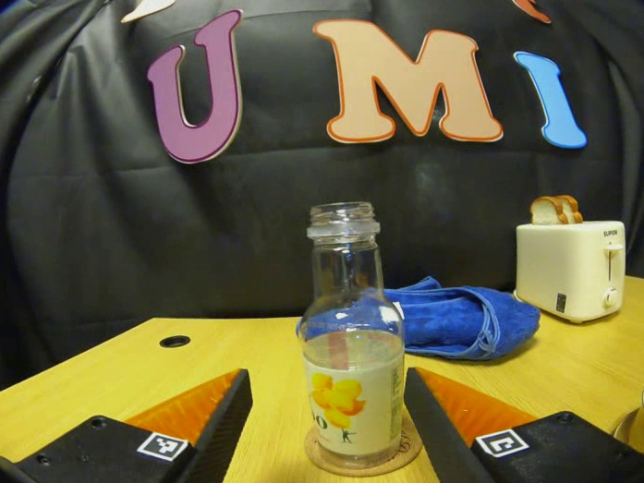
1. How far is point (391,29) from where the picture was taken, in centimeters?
43.4 centimeters.
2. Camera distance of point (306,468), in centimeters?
The camera is 14.0 centimeters from point (306,468).
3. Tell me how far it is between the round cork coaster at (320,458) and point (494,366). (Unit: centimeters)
Straight line: 21.0 centimeters.
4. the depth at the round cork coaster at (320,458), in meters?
Its depth is about 0.147 meters.
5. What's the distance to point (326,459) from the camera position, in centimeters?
Roughly 14.2 centimeters.
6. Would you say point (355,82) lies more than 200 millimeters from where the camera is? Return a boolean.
True
